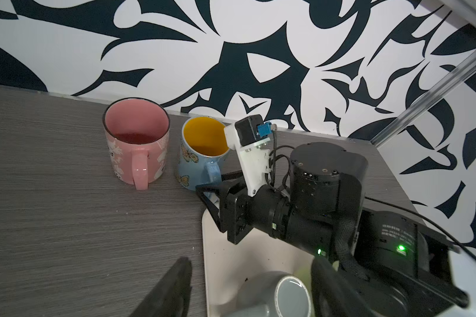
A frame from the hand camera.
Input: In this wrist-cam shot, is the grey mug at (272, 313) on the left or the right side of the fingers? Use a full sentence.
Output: In the photo, the grey mug at (272, 313) is found to the right of the gripper.
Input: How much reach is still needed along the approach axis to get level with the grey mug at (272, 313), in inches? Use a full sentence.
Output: In the gripper's forward direction, the gap from the tips to the grey mug at (272, 313) measures 2.6 in.
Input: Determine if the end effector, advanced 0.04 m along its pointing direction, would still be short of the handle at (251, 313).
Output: yes
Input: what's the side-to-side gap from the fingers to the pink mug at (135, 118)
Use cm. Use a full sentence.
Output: The left/right gap between the gripper fingers and the pink mug at (135, 118) measures 18.3 cm to the left.
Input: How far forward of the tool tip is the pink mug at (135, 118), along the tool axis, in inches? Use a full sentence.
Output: Counting only the direction the gripper points, the pink mug at (135, 118) is ahead of the jaw tips by 9.9 in.
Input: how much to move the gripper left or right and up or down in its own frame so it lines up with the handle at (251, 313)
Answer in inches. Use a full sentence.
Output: Aligning the claw with the handle at (251, 313) in the gripper's own frame takes 0.2 in to the right and 7.2 in down.
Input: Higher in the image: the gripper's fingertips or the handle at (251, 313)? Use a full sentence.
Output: The gripper's fingertips are higher in the image.
